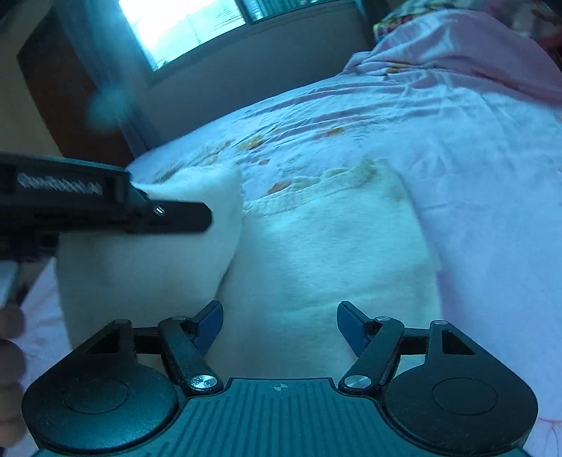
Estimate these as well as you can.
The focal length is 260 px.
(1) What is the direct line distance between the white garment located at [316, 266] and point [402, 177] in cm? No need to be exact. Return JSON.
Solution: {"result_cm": 14}
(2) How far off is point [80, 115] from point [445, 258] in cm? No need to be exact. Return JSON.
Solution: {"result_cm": 260}
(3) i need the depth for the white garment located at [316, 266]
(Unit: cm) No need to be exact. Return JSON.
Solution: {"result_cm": 22}
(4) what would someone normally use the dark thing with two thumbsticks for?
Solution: it's a game controller, so it's used for playing video games.
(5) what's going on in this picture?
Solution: a black gripper is over a bed with a pale, rumpled piece of fabric and a dark game controller on it, with a window in the background.
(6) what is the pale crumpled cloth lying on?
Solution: it's lying on the bed, on top of a light patterned sheet.
